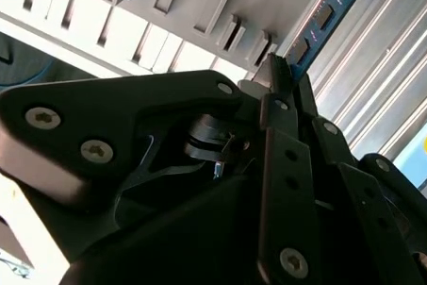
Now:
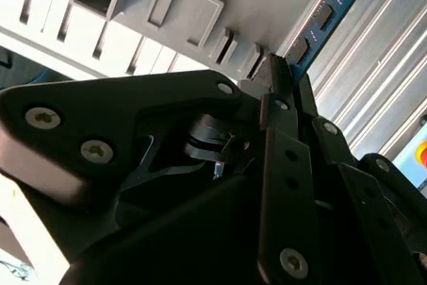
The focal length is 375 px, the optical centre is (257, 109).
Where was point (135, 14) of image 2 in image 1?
[141, 0]
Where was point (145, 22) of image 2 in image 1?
[151, 8]
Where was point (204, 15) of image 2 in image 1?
[211, 1]
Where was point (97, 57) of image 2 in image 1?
[102, 44]
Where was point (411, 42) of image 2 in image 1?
[421, 30]
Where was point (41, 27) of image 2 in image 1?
[45, 14]
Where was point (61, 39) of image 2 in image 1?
[65, 26]
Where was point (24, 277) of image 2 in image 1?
[24, 275]
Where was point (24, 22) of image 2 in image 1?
[28, 8]
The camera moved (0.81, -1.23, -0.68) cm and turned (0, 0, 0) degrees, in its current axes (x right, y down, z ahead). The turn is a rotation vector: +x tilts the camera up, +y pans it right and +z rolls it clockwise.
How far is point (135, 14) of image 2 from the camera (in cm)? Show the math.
Same point in image 1: (141, 0)
Lens distortion: small
With the camera's turn undone = (141, 0) rotated by (0, 0, 0) degrees = (141, 0)
Disparity in y = 0 - 14 = -14 px
Pixels from centre = 0 - 109 = -109 px
Depth = (focal length × move down - pixels from centre × move ahead) / disparity = (375 × (-1.23) - (-109) × (-0.68)) / (-14) = (-461.25 - 74.12) / (-14) = -535.37 / (-14) = 38.2 cm
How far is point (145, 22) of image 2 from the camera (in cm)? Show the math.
Same point in image 1: (151, 8)
Lens distortion: small
With the camera's turn undone = (151, 8) rotated by (0, 0, 0) degrees = (151, 8)
Disparity in y = 8 - 22 = -14 px
Pixels from centre = 8 - 109 = -101 px
Depth = (focal length × move down - pixels from centre × move ahead) / disparity = (375 × (-1.23) - (-101) × (-0.68)) / (-14) = (-461.25 - 68.68) / (-14) = -529.93 / (-14) = 37.9 cm
